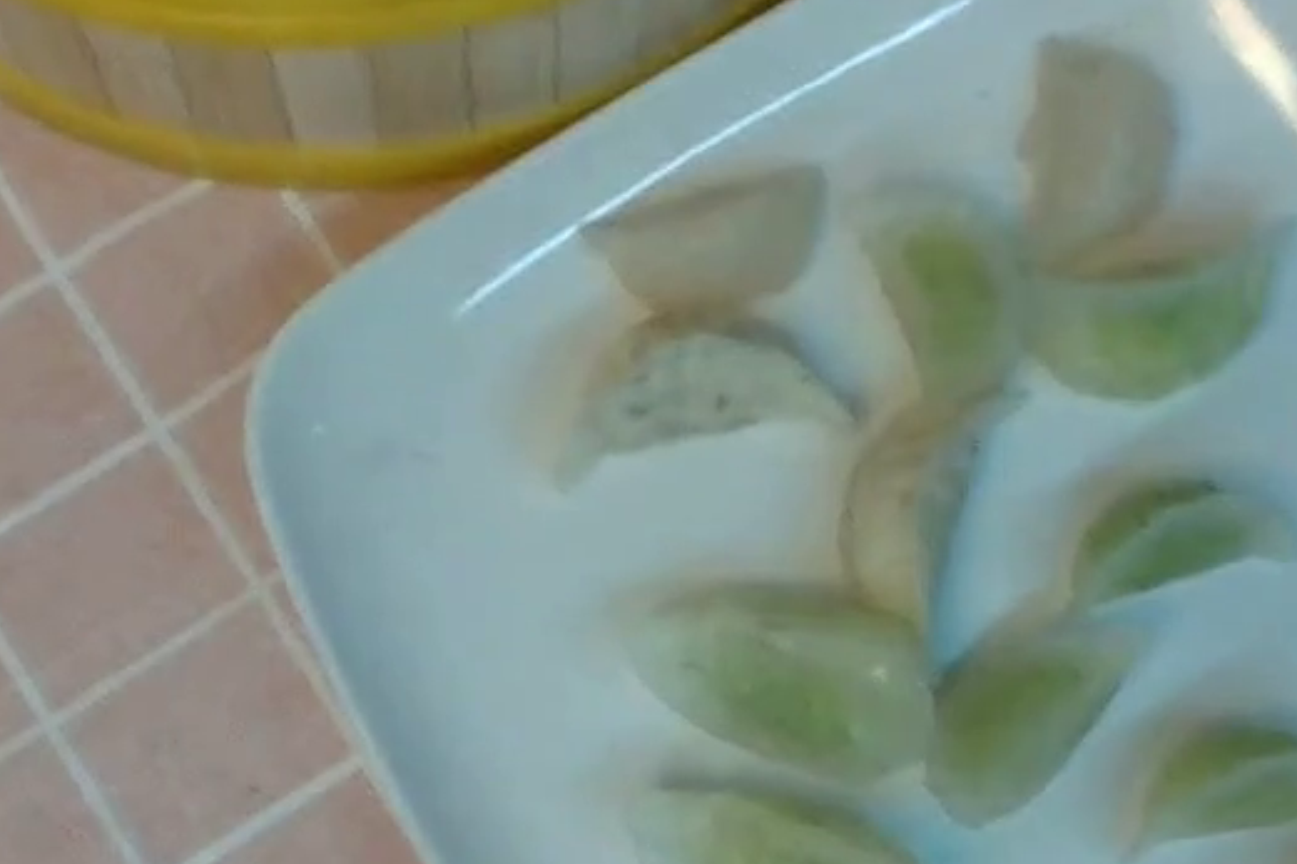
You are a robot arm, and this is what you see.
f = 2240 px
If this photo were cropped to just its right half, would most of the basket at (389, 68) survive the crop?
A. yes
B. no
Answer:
B
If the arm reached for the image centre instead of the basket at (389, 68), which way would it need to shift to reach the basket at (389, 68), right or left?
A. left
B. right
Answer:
A
